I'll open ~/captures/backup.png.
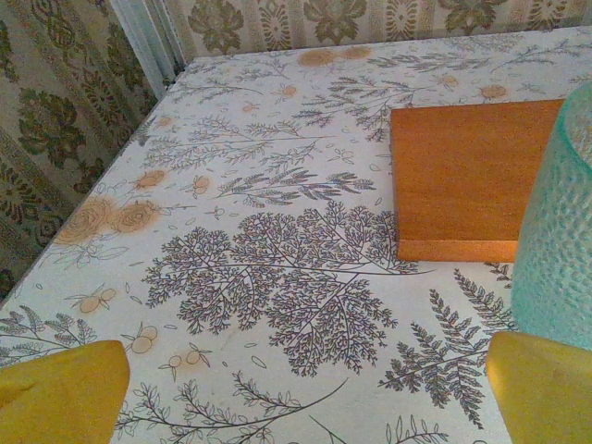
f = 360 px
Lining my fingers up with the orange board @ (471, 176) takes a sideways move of 9.4 cm to the right.
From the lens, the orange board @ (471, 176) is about 20.1 cm away.
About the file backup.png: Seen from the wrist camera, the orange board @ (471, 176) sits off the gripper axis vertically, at 0.7 cm up.
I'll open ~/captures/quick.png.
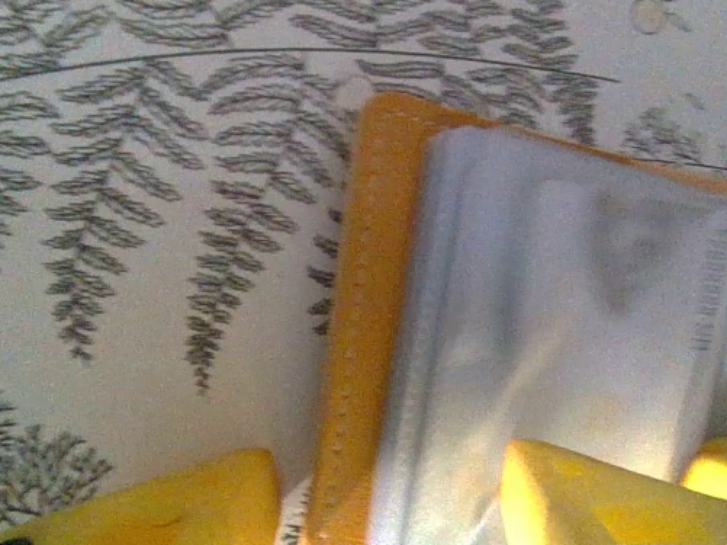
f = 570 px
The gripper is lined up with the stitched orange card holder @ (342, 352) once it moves 0.7 cm to the left and 1.7 cm up.
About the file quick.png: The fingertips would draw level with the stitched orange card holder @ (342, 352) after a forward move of 1.0 cm.
